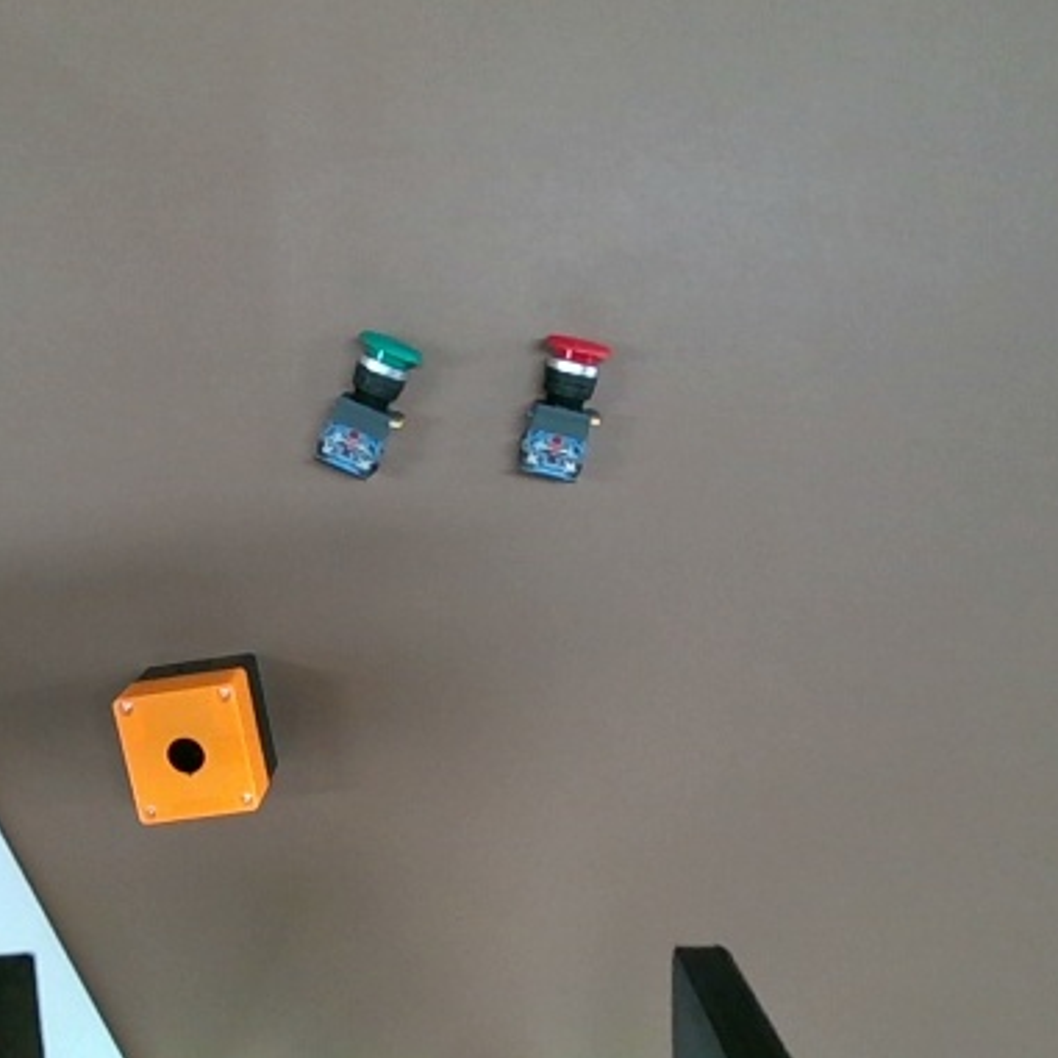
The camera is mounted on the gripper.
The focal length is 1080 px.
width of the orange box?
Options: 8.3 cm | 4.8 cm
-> 8.3 cm
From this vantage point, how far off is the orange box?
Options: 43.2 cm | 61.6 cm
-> 61.6 cm
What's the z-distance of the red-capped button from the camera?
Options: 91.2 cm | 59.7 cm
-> 59.7 cm
